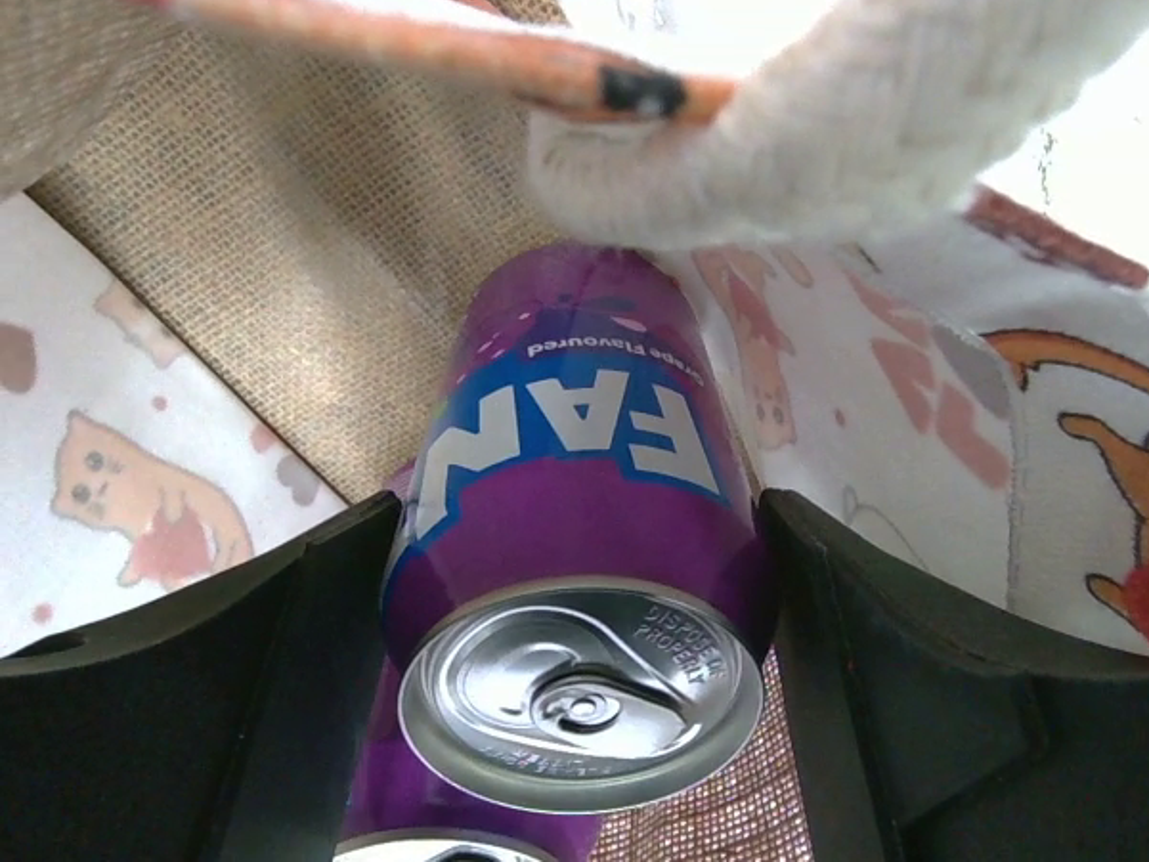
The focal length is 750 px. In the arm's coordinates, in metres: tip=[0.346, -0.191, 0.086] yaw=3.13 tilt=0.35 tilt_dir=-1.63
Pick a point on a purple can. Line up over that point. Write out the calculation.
Purple can: pixel (576, 463)
Spot straight below the gripper: (582, 506)
Offset right in the picture ~ 0.000 m
Offset up in the picture ~ 0.028 m
Picture right, in the arm's axes = (cos(yaw), sin(yaw)) = (cos(3.13), sin(3.13)) = (-1.000, 0.012)
Picture up, in the arm's axes = (-sin(yaw), cos(yaw)) = (-0.012, -1.000)
Move = offset right * picture right + offset up * picture up = 0.000 * (-1.000, 0.012) + 0.028 * (-0.012, -1.000) = (0.000, -0.028) m
New position = tip + move = (0.346, -0.191) + (0.000, -0.028) = (0.346, -0.219) m
Length of the move = sqrt(0.000**2 + (-0.028)**2) = 0.028 m
Lined up before moving (within 0.02 m)? 0.028 >= 0.02, so no
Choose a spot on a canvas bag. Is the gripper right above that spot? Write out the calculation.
Canvas bag: pixel (251, 270)
Spot straight below the gripper: (582, 506)
Offset right in the picture ~ -0.084 m
Offset up in the picture ~ 0.028 m
Picture right, in the arm's axes = (cos(yaw), sin(yaw)) = (cos(3.13), sin(3.13)) = (-1.000, 0.012)
Picture up, in the arm's axes = (-sin(yaw), cos(yaw)) = (-0.012, -1.000)
Move = offset right * picture right + offset up * picture up = -0.084 * (-1.000, 0.012) + 0.028 * (-0.012, -1.000) = (0.084, -0.029) m
New position = tip + move = (0.346, -0.191) + (0.084, -0.029) = (0.430, -0.220) m
Length of the move = sqrt(0.084**2 + (-0.029)**2) = 0.089 m
Lined up (within 0.02 m)? 0.089 >= 0.02, so no
